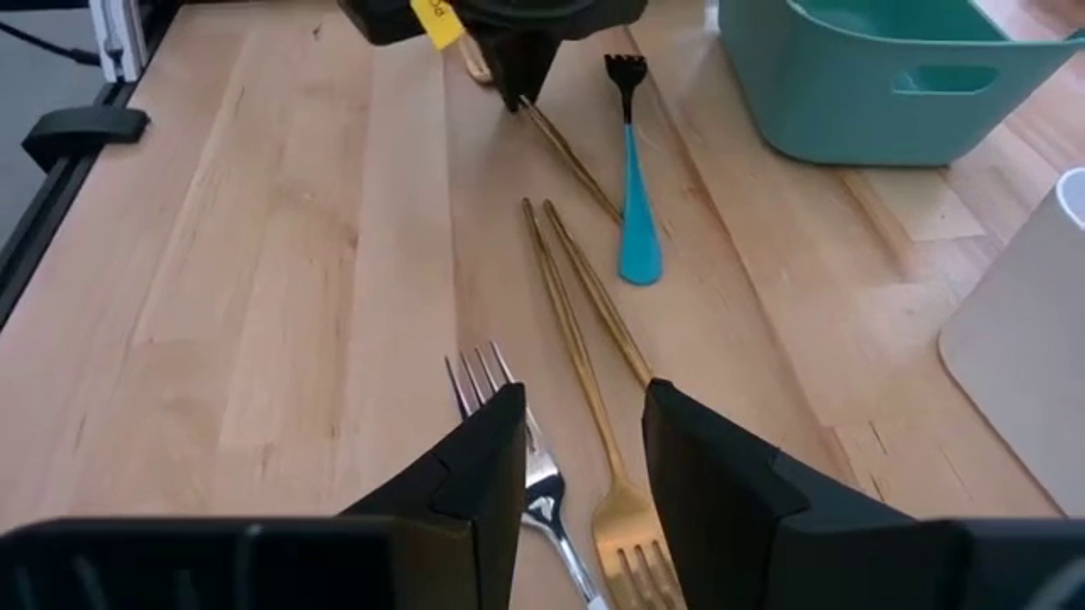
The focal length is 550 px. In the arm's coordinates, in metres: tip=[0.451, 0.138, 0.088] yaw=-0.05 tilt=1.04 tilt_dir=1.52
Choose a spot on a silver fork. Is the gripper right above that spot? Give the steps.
Silver fork: pixel (541, 480)
Going straight down, the gripper lands at: (571, 544)
Offset right in the picture: about -0.010 m
Offset up in the picture: about 0.023 m
Picture right, in the arm's axes = (cos(yaw), sin(yaw)) = (cos(-0.05), sin(-0.05)) = (0.999, -0.050)
Picture up, in the arm's axes = (-sin(yaw), cos(yaw)) = (0.050, 0.999)
Move = offset right * picture right + offset up * picture up = -0.010 * (0.999, -0.050) + 0.023 * (0.050, 0.999) = (-0.009, 0.023) m
New position = tip + move = (0.451, 0.138) + (-0.009, 0.023) = (0.442, 0.161) m
Length of the move = sqrt((-0.009)^2 + 0.023^2) = 0.025 m
Lined up (within 0.02 m)? 0.025 >= 0.02, so no
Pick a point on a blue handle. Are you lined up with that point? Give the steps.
Blue handle: pixel (633, 187)
Going straight down, the gripper lands at: (571, 544)
Offset right in the picture: about 0.039 m
Offset up in the picture: about 0.182 m
Picture right, in the arm's axes = (cos(yaw), sin(yaw)) = (cos(-0.05), sin(-0.05)) = (0.999, -0.050)
Picture up, in the arm's axes = (-sin(yaw), cos(yaw)) = (0.050, 0.999)
Move = offset right * picture right + offset up * picture up = 0.039 * (0.999, -0.050) + 0.182 * (0.050, 0.999) = (0.048, 0.180) m
New position = tip + move = (0.451, 0.138) + (0.048, 0.180) = (0.499, 0.318) m
Length of the move = sqrt(0.048^2 + 0.180^2) = 0.186 m
Lined up (within 0.02 m)? 0.186 >= 0.02, so no
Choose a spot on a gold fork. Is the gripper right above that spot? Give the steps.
Gold fork: pixel (614, 507)
Going straight down, the gripper lands at: (571, 544)
Offset right in the picture: about 0.015 m
Offset up in the picture: about 0.013 m
Picture right, in the arm's axes = (cos(yaw), sin(yaw)) = (cos(-0.05), sin(-0.05)) = (0.999, -0.050)
Picture up, in the arm's axes = (-sin(yaw), cos(yaw)) = (0.050, 0.999)
Move = offset right * picture right + offset up * picture up = 0.015 * (0.999, -0.050) + 0.013 * (0.050, 0.999) = (0.016, 0.012) m
New position = tip + move = (0.451, 0.138) + (0.016, 0.012) = (0.467, 0.150) m
Length of the move = sqrt(0.016^2 + 0.012^2) = 0.02000 m
Lined up (within 0.02 m)? 0.02000 >= 0.02, so no
